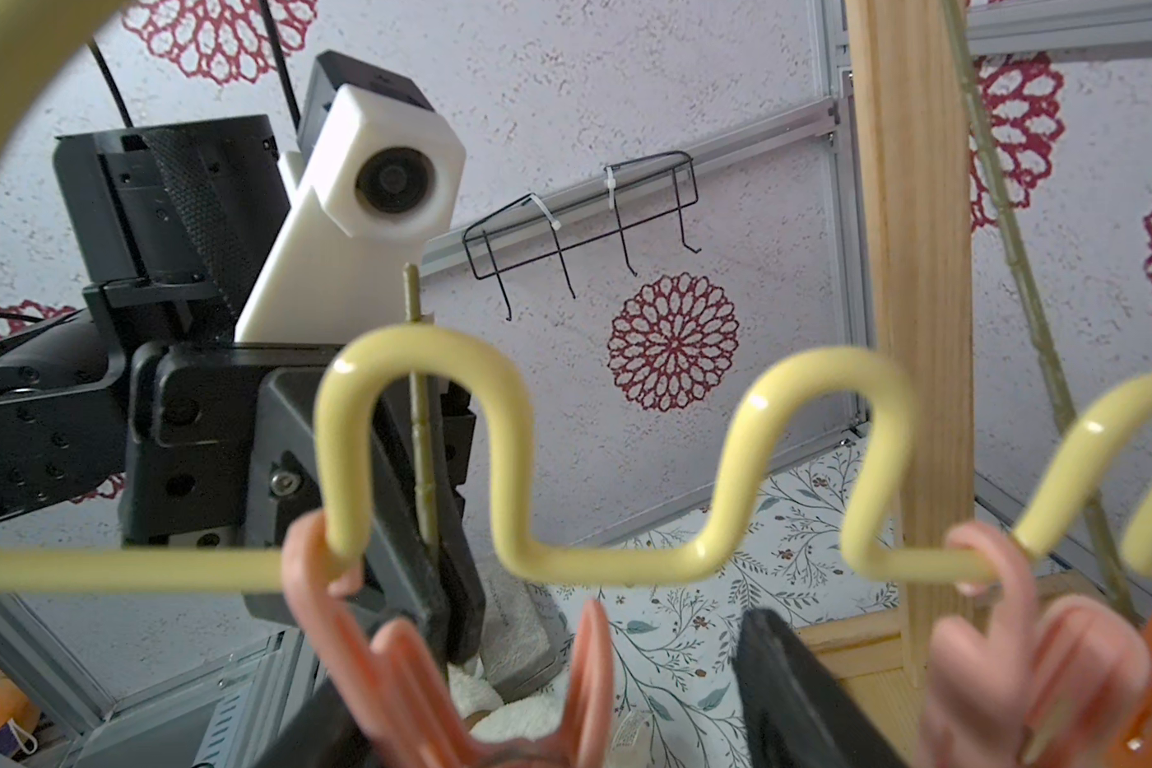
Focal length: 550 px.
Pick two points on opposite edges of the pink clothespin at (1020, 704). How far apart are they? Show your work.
Physical size ~ 3.3 cm
Edge pixels: (931, 639), (1095, 759)
Size in the image = sqrt((1095 - 931)**2 + (759 - 639)**2) = 203 px
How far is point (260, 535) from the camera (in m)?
0.151
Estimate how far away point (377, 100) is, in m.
0.140
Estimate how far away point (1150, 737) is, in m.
0.114
